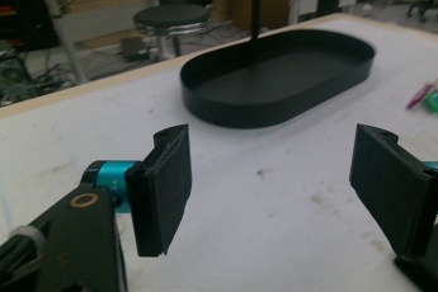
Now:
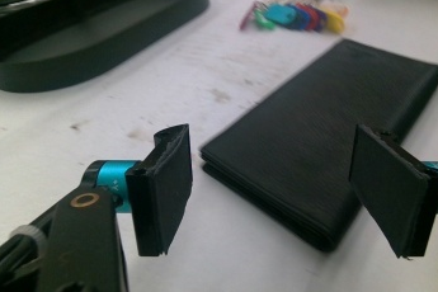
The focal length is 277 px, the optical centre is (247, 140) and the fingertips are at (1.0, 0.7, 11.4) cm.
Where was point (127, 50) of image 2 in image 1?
[302, 106]
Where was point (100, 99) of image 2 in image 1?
[280, 150]
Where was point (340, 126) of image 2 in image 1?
out of view
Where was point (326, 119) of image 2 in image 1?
out of view
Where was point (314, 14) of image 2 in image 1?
out of view
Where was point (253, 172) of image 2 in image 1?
out of view
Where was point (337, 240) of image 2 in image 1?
out of view
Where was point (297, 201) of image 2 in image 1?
out of view
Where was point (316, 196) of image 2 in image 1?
out of view
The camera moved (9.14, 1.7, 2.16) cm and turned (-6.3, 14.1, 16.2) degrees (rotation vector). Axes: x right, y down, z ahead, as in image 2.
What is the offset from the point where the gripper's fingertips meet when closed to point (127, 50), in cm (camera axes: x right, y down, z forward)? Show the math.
Match in image 1: (302, 106)
Lens distortion: small
Corrected for the turn = (302, 106) rotated by (6.3, -14.1, -16.2) degrees = (218, 71)
Parallax in x = 218 - 127 = 91 px
Pixels from centre = 218 - 247 = -29 px
Depth = (focal length * move right - pixels from centre * move ahead) / parallax = (277 * 9.14 - (-29) * 2.16) / 91 = (2531.78 - (-62.64)) / 91 = 2594.42 / 91 = 28.5 cm
Right of the camera ~ -12.5 cm
Down from the camera ~ -9.4 cm
From the fingertips = (right, down, depth) - fingertips = (-12.5, -9.4, 28.5) - (1.0, 0.7, 11.4) = (-13.5, -10.1, 17.1) cm
Between the fingers? no
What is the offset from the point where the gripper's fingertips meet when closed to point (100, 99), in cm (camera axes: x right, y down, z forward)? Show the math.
Match in image 1: (280, 150)
Lens distortion: small
Corrected for the turn = (280, 150) rotated by (6.3, -14.1, -16.2) degrees = (209, 120)
Parallax in x = 209 - 100 = 109 px
Pixels from centre = 209 - 247 = -38 px
Depth = (focal length * move right - pixels from centre * move ahead) / parallax = (277 * 9.14 - (-38) * 2.16) / 109 = (2531.78 - (-82.08)) / 109 = 2613.86 / 109 = 24.0 cm
Right of the camera = (x - centre x) * depth / focal length = (100 - 247) * 24.0 / 277 = -12.7 cm
Down from the camera = (y - centre y) * depth / focal length = (99 - 140) * 24.0 / 277 = -3.6 cm
From the fingertips = (right, down, depth) - fingertips = (-12.7, -3.6, 24.0) - (1.0, 0.7, 11.4) = (-13.7, -4.3, 12.6) cm
Between the fingers? no
